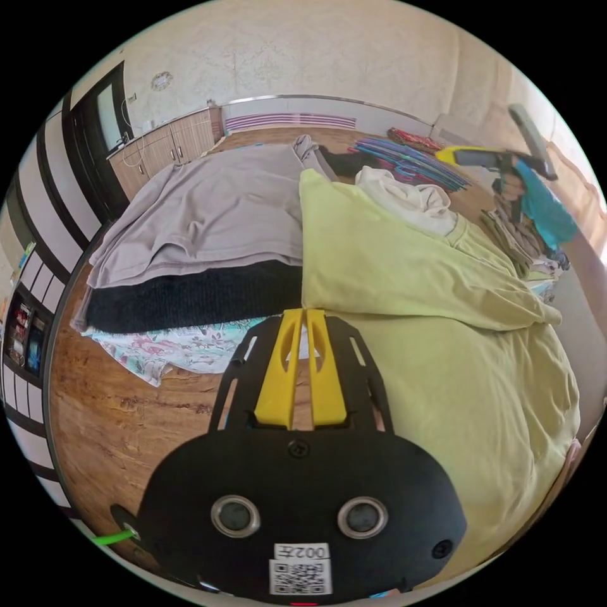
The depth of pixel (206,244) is 23.3 centimetres.
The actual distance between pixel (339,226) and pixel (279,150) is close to 48.9 centimetres.
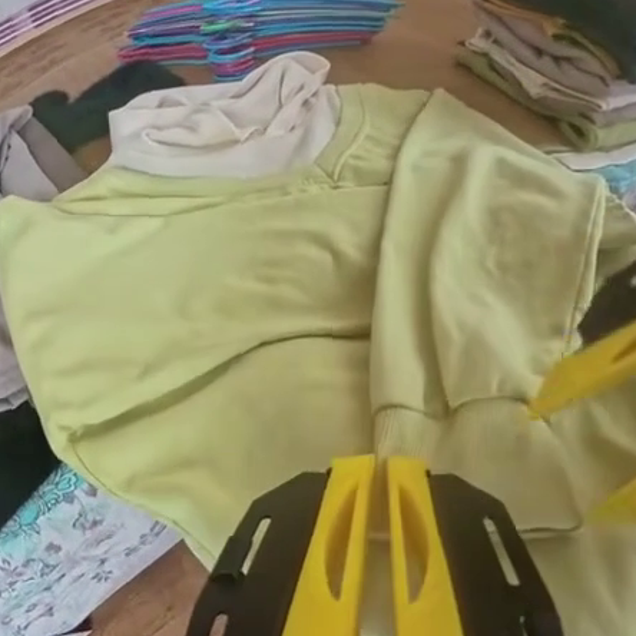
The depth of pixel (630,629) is 12.0 centimetres.
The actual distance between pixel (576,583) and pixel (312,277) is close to 28.3 centimetres.
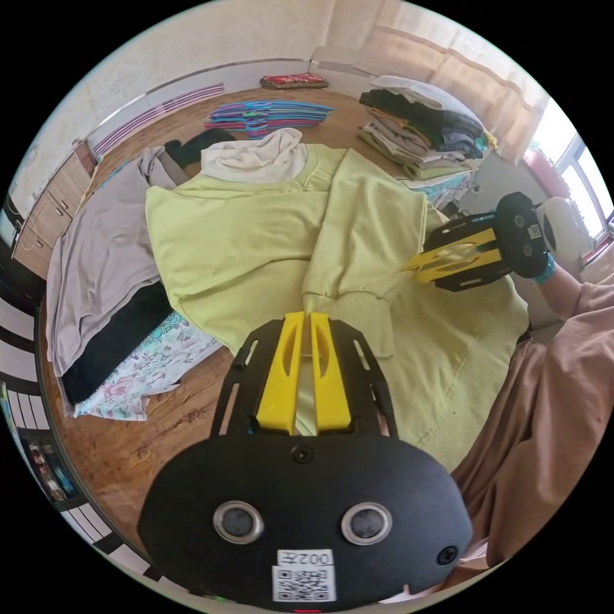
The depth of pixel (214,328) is 22.3 centimetres.
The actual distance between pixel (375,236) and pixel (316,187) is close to 20.5 centimetres.
